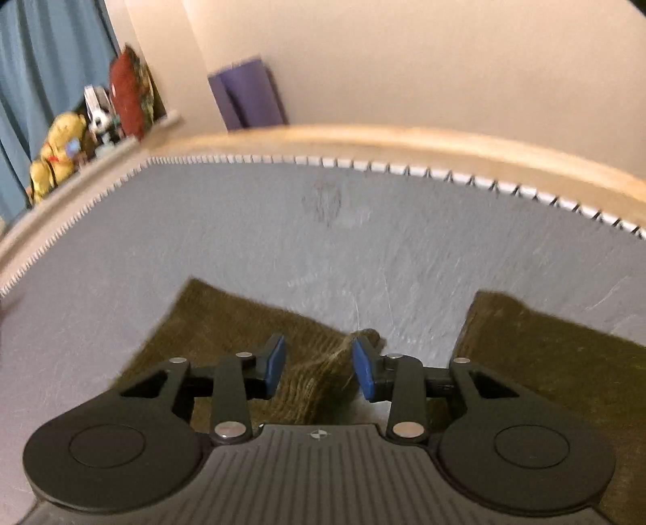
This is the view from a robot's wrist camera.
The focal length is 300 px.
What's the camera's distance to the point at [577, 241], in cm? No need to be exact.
~21 centimeters
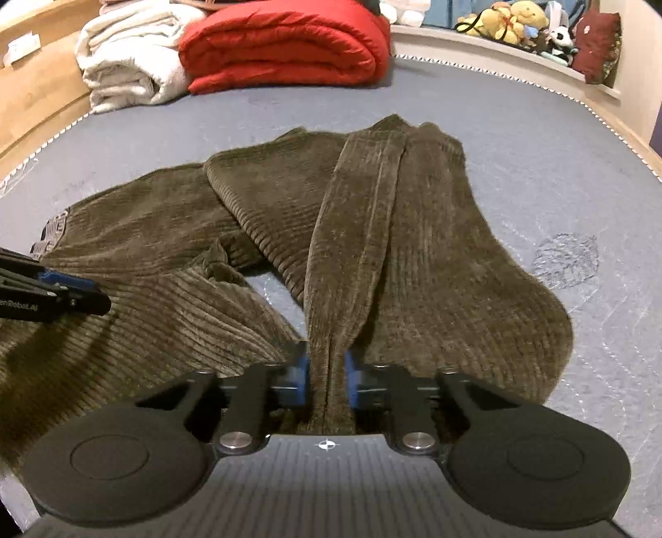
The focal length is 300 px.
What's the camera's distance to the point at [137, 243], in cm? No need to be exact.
~28 centimeters
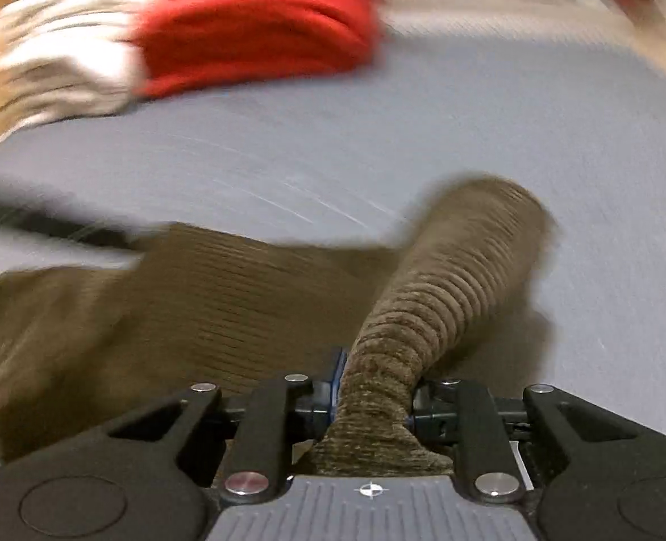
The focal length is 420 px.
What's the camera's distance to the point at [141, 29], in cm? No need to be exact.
~79 centimeters
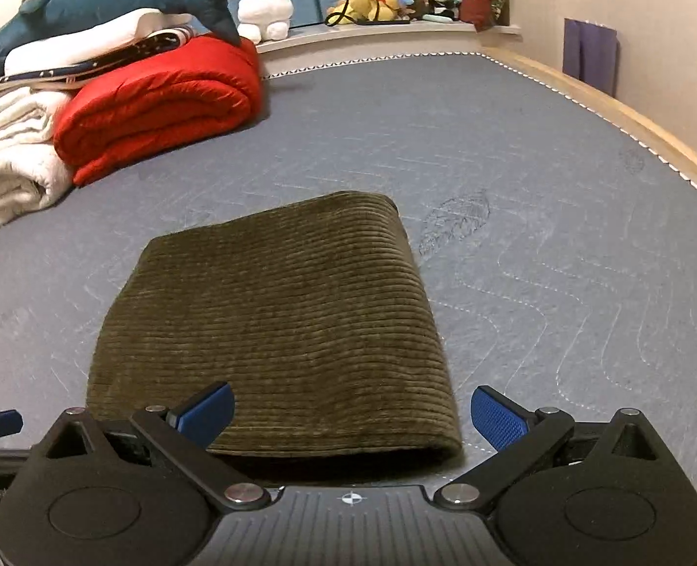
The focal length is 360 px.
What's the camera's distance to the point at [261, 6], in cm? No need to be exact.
~105 centimeters
